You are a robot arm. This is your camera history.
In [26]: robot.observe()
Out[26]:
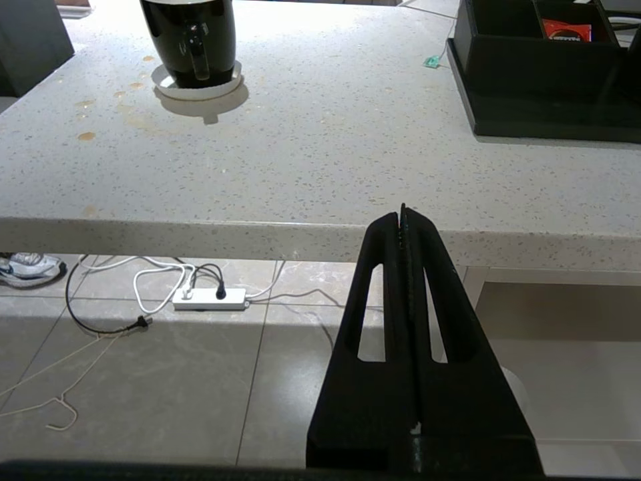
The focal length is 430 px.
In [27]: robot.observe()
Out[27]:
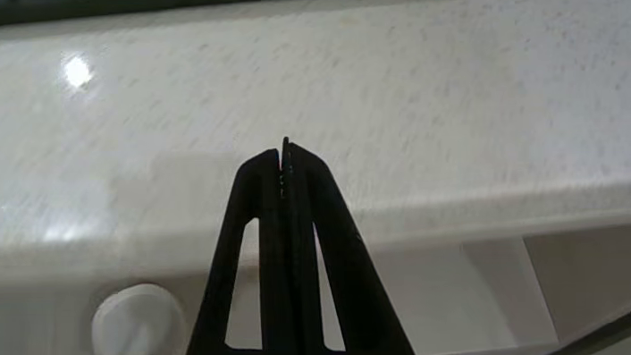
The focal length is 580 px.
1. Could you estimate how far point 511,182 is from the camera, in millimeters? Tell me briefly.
Looks like 291 mm.
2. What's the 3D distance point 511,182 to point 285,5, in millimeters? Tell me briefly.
That's roughly 150 mm.
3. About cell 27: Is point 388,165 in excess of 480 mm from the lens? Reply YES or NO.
NO
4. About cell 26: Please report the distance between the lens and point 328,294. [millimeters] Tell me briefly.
Somewhere near 1356 mm.
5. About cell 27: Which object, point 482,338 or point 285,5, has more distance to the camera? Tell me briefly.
My answer is point 482,338.
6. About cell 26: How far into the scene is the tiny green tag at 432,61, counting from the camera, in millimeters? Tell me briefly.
About 513 mm.
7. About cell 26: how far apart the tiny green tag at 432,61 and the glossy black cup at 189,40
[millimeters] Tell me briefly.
Close to 275 mm.
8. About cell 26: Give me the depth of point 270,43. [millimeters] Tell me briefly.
It's about 559 mm away.
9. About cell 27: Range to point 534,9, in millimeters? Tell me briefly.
340 mm, roughly.
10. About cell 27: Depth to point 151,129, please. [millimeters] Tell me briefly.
Somewhere near 277 mm.
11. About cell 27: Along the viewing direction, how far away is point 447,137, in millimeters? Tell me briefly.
That's 294 mm.
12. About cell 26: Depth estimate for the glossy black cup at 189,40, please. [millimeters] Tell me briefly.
444 mm or so.
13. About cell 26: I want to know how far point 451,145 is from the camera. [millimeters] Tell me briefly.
The depth is 379 mm.
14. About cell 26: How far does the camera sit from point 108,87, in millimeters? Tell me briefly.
Looks like 476 mm.
